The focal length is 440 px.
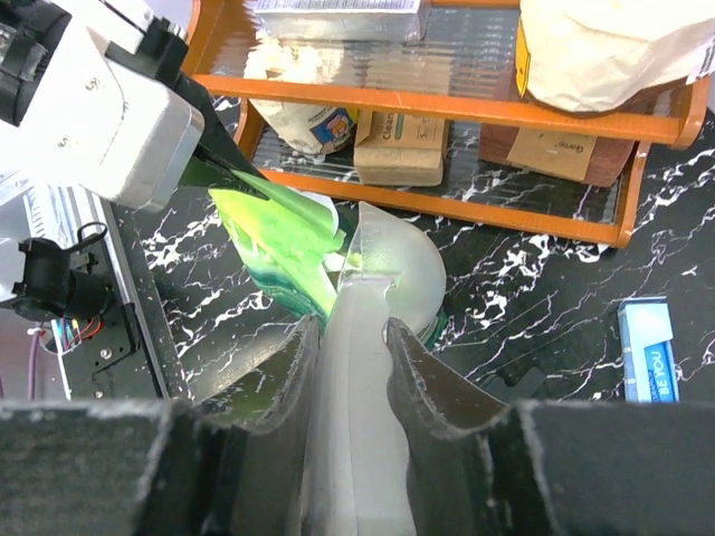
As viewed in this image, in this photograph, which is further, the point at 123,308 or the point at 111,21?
the point at 123,308

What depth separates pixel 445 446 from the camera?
0.053m

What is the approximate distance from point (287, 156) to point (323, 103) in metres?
0.191

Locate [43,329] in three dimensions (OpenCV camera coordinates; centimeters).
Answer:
(-46.2, 8.3, 62.8)

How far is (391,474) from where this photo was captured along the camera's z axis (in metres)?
0.101

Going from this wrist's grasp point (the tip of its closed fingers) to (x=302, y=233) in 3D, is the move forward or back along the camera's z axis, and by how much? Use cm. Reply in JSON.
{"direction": "forward", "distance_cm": 16.2}

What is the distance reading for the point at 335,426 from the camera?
0.364 feet

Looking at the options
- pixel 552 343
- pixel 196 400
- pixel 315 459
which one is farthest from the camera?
pixel 196 400

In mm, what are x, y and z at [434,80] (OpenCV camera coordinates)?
(68, -181, 412)

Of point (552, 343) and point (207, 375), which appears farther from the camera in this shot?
point (207, 375)

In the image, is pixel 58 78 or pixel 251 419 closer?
pixel 251 419

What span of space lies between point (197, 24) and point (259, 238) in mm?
295

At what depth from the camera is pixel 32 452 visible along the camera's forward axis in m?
0.032

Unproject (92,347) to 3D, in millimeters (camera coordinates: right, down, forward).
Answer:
(-369, 103, 593)

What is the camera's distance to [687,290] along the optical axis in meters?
0.448

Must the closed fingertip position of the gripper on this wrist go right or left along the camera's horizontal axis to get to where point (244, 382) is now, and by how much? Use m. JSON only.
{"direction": "left", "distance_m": 0.023}

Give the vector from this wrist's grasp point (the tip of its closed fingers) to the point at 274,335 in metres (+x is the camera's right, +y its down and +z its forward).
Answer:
(-0.107, 0.059, 0.394)

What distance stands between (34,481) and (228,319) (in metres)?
0.556

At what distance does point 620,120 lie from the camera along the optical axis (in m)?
0.351

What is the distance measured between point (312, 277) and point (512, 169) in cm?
32.7

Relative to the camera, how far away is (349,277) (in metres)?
0.177

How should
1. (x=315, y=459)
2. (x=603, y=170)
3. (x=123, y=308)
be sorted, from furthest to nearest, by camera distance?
(x=123, y=308), (x=603, y=170), (x=315, y=459)

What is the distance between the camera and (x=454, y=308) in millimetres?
500

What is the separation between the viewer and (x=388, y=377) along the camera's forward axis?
0.127m

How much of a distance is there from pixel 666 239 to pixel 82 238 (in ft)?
2.523

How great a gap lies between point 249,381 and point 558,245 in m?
0.472

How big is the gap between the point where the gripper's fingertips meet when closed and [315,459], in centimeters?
5.1
